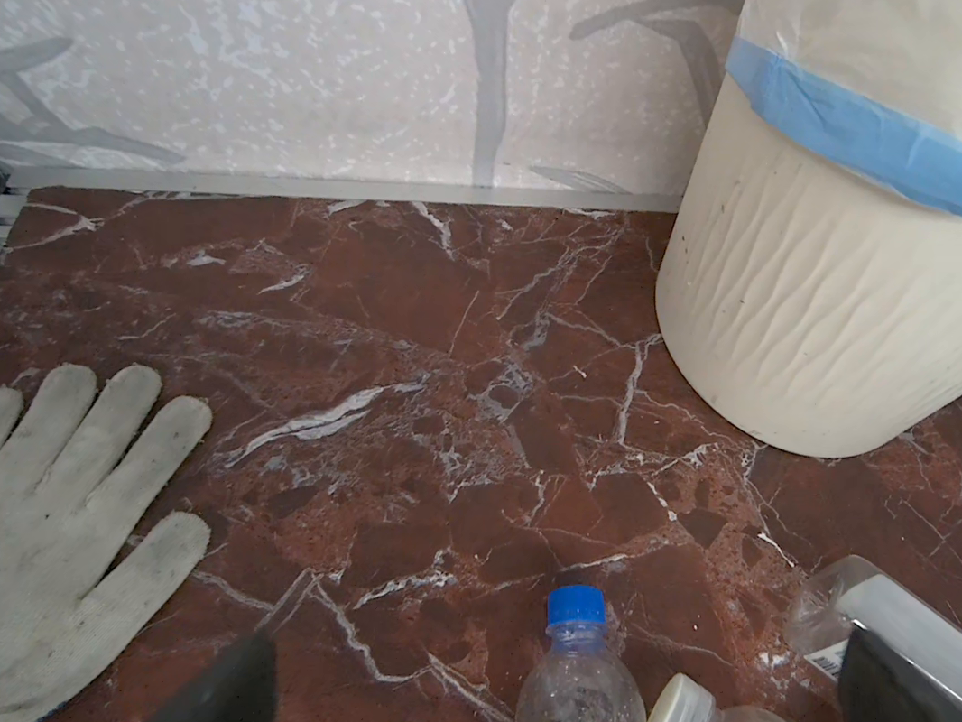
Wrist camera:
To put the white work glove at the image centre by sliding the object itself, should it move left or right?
Right
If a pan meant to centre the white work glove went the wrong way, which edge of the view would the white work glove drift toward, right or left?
Left
